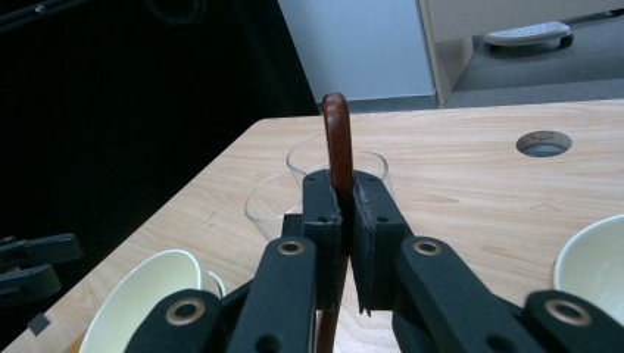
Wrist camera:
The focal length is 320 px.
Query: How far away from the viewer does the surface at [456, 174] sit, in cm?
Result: I'd say 36.3 cm.
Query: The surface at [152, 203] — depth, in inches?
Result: Approximately 54.0 in.
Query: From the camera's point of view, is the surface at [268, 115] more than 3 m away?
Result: No.
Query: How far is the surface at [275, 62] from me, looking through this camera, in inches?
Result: The surface at [275, 62] sits about 63.1 in away.
